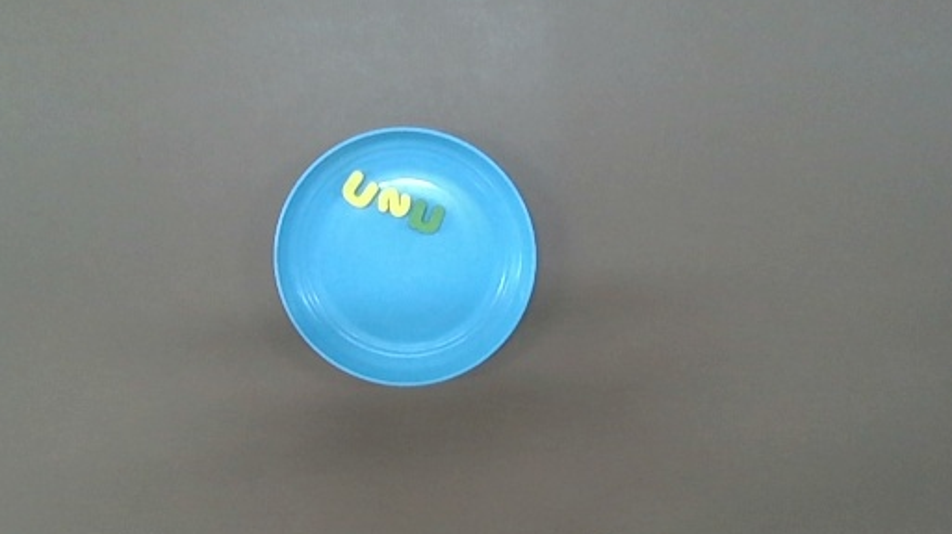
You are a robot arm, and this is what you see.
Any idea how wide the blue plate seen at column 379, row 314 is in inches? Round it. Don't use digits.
Eight inches

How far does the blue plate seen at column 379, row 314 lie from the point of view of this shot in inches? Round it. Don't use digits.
Twenty-two inches

